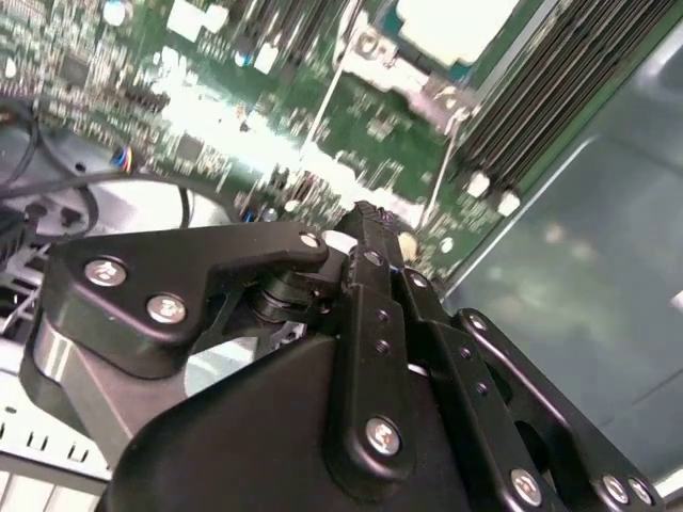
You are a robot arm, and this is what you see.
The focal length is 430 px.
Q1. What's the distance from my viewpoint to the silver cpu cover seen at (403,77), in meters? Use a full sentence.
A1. The estimated depth of the silver cpu cover seen at (403,77) from the camera is 0.191 meters.

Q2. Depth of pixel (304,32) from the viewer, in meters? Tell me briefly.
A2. The distance from the camera to pixel (304,32) is 0.184 meters.

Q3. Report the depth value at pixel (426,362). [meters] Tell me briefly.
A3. The distance from the camera to pixel (426,362) is 0.097 meters.

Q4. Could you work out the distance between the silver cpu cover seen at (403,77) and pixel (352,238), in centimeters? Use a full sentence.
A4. The silver cpu cover seen at (403,77) and pixel (352,238) sit about 9.5 centimeters from each other.

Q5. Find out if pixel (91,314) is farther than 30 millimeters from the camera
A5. yes

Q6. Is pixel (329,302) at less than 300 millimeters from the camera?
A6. yes

